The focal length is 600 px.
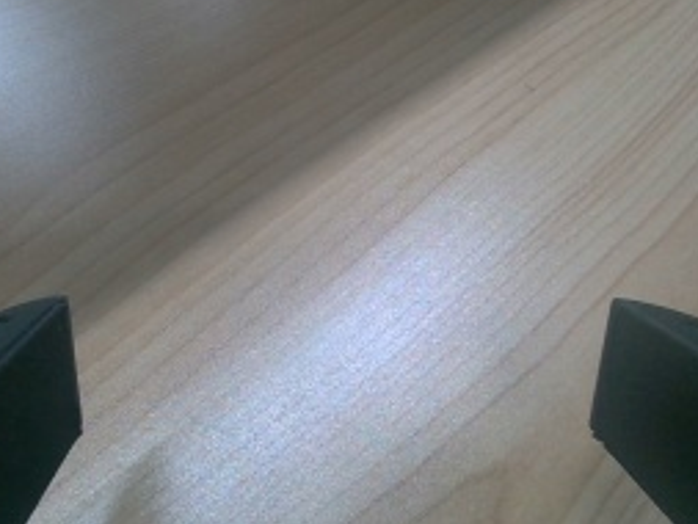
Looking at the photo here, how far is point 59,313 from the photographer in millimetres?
82

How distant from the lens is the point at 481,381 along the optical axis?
129mm

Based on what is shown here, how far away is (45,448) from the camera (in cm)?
7.9

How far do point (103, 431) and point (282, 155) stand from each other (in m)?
0.087

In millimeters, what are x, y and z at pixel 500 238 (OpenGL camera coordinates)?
(37, 6, -153)

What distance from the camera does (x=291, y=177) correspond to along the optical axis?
16.2 centimetres

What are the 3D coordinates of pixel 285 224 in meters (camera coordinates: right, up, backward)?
(-0.016, 0.009, -0.152)

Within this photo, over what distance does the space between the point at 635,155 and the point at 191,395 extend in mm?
135

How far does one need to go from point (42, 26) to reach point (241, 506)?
0.584ft

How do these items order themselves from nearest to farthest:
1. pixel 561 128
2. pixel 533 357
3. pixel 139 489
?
1. pixel 139 489
2. pixel 533 357
3. pixel 561 128

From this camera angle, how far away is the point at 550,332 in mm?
138

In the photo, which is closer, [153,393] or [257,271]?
[153,393]

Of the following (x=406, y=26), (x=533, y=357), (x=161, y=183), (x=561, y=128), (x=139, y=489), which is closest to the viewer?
(x=139, y=489)

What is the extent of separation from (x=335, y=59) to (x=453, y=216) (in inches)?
2.83

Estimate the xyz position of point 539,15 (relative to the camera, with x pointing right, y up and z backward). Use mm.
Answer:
(63, 83, -213)

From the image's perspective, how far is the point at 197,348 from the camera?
0.424ft

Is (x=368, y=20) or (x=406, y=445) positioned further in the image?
(x=368, y=20)

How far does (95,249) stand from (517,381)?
0.340ft

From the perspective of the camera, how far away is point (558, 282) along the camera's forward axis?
14.6 cm

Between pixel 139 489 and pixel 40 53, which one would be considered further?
pixel 40 53

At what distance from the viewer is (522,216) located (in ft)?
0.517

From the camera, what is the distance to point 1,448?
0.068m

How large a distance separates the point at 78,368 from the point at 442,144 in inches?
4.42
